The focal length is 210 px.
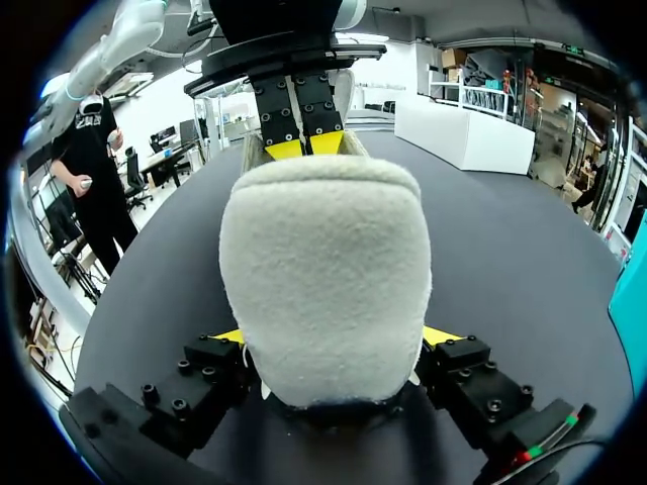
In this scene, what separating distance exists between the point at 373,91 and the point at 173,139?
441.3 cm

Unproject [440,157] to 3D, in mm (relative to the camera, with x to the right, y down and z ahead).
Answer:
(256, -231, 457)

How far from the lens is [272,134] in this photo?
0.372ft

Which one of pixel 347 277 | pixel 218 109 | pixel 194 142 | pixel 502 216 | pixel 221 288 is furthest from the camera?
pixel 194 142

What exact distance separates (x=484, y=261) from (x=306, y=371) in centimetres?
20.7

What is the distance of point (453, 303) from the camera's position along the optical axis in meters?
0.152

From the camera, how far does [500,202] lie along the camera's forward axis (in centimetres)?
28.5

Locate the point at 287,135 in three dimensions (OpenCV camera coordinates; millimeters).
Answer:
(-32, -70, 115)

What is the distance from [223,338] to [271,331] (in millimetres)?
39

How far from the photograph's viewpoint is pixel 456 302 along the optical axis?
0.152 metres

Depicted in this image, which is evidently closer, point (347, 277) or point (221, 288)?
point (347, 277)

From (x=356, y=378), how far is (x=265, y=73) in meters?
0.164

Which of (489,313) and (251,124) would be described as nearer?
(489,313)

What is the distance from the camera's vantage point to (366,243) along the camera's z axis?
0.169ft

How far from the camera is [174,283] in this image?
0.586 ft

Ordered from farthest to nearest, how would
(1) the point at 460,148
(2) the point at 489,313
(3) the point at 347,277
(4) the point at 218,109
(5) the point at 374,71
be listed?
(5) the point at 374,71 → (4) the point at 218,109 → (1) the point at 460,148 → (2) the point at 489,313 → (3) the point at 347,277

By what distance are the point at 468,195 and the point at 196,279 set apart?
0.400 m

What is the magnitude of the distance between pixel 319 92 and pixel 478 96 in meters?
3.940

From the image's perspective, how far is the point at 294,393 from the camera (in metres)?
0.063

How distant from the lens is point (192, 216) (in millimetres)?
290

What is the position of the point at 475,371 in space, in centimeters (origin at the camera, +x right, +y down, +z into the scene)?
(5.2, 4.7, 5.8)

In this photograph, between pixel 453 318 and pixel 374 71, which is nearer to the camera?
pixel 453 318

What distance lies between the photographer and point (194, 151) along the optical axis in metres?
1.635
